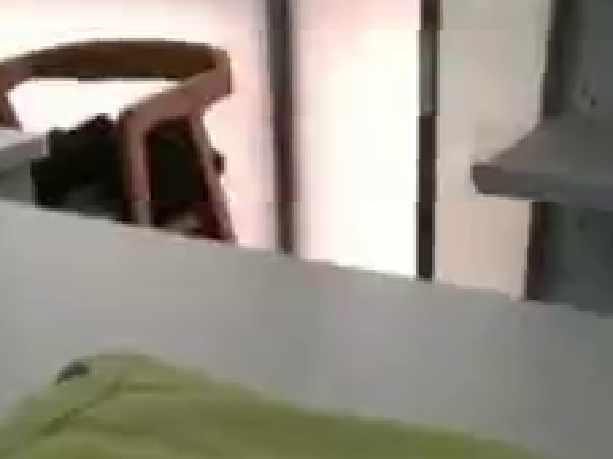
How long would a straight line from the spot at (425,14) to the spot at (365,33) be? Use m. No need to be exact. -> approx 0.9 m
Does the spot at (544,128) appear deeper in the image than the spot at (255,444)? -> yes
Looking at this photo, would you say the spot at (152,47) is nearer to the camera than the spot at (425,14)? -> no
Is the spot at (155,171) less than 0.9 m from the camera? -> no
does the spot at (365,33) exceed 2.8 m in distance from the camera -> no
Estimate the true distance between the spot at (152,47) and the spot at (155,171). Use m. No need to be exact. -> Roughly 0.4 m.
